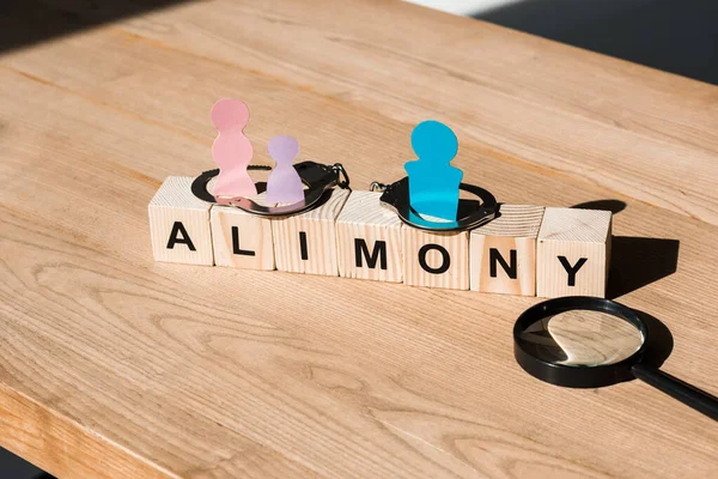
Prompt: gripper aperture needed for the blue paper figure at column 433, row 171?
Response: around 3.3 cm

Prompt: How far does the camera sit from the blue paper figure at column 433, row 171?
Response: around 104.7 cm

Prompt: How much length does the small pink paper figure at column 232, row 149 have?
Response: around 6.4 cm

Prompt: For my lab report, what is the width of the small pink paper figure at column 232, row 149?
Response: around 2.6 cm

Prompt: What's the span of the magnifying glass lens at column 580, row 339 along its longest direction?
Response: around 7.5 cm

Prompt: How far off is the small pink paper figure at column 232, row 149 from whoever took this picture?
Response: around 110.1 cm

